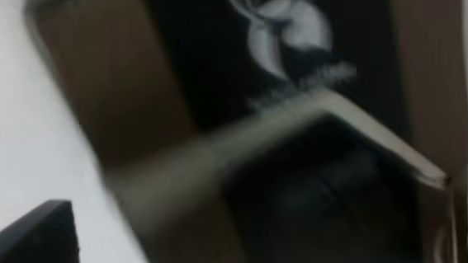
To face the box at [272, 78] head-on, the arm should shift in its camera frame up.
